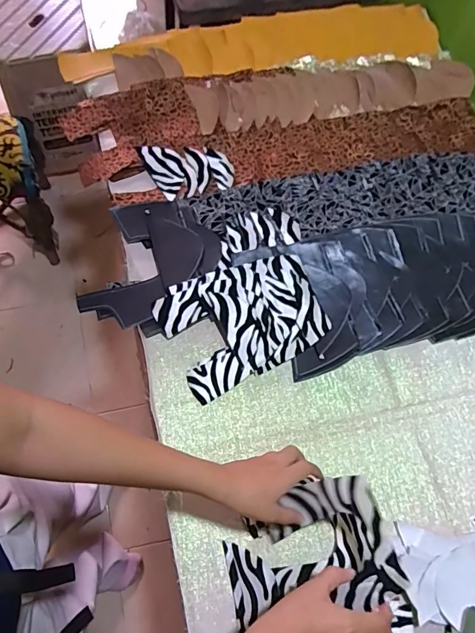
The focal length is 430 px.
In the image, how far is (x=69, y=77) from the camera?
77.3 cm

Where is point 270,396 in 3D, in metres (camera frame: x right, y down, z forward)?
(0.044, 0.110, 0.576)

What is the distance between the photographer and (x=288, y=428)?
1.839 ft

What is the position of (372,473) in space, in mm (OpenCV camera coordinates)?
(170, 202, 544)

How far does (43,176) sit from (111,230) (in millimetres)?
299

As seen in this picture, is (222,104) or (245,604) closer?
(245,604)

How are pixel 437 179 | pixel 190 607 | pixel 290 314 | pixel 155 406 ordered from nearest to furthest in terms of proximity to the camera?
1. pixel 190 607
2. pixel 155 406
3. pixel 290 314
4. pixel 437 179

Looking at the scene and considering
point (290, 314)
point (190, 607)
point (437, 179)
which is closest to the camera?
point (190, 607)

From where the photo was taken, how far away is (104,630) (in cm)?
101.2

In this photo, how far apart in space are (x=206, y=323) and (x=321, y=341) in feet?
0.52

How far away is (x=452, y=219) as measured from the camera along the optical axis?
70.3cm

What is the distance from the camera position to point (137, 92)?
757 millimetres

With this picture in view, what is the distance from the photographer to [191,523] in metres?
0.49

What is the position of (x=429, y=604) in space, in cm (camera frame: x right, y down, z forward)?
(21.6, 32.5, 46.5)

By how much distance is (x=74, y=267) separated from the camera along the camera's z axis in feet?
4.96

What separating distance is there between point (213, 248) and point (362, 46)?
47.9cm

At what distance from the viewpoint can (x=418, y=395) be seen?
602mm

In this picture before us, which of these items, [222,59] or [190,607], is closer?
[190,607]

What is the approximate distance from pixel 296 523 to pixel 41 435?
296 mm

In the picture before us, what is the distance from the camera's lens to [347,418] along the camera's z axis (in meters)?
0.58

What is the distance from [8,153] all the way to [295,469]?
1175 mm

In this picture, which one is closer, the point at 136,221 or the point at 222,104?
the point at 136,221

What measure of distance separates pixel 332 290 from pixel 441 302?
0.15 m
